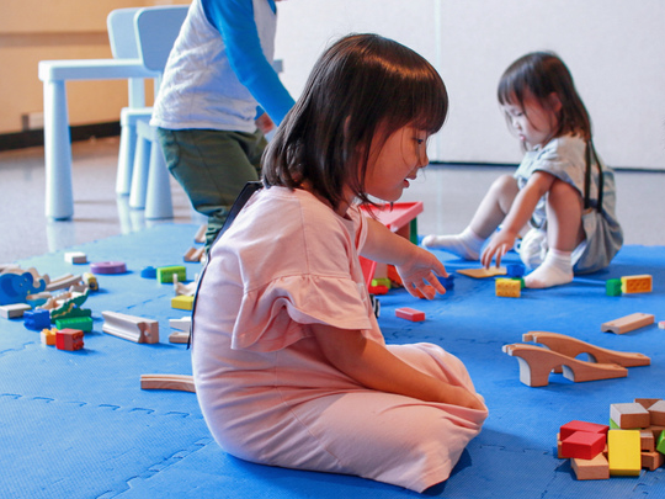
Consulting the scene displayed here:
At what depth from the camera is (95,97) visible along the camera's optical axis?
17.8 feet

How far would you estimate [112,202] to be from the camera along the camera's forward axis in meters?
3.29

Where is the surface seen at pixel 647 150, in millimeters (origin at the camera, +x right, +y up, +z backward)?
(1357, 425, -3744)

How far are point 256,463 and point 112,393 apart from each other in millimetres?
359

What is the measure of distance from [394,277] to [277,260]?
105 centimetres

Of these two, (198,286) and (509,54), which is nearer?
(198,286)

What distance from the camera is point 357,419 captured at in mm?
1039

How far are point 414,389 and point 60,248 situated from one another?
1.67 metres

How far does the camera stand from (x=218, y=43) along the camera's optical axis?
78.5 inches

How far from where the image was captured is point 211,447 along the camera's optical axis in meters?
1.17

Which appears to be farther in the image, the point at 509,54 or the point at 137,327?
the point at 509,54

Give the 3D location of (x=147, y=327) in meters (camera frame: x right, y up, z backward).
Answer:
(-0.33, -0.14, -1.62)

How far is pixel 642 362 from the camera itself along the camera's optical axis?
4.63ft

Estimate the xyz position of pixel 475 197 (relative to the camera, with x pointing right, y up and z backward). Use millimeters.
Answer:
(523, 188, -3201)

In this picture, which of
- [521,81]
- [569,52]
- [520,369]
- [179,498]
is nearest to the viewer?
[179,498]

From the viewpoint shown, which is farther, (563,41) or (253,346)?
(563,41)

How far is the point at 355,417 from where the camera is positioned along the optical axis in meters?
1.04

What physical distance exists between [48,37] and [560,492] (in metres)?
4.61

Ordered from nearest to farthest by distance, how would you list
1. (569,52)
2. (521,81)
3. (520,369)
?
(520,369) < (521,81) < (569,52)

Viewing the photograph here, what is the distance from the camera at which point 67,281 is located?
200 centimetres

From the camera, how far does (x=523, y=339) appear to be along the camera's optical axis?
4.78ft

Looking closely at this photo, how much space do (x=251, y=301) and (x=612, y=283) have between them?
1.10 metres

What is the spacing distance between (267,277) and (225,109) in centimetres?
110
